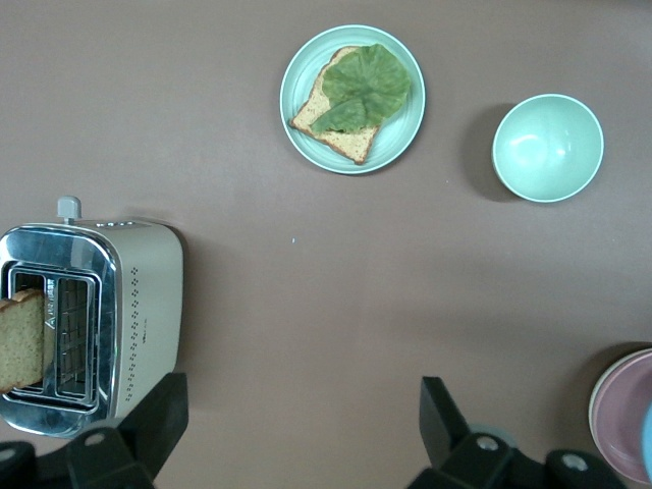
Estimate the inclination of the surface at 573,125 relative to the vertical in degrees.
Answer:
45
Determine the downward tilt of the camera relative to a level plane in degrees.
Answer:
83
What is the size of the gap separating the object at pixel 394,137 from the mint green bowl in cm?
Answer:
9.7
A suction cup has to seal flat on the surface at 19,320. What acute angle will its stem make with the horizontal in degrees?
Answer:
14
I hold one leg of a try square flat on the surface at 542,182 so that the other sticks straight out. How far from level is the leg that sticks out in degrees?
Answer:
67
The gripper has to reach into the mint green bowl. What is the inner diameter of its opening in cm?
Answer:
12.8
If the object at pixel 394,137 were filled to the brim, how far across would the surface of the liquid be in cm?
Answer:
19.2
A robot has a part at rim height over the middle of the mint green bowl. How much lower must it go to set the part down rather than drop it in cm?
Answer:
3.3
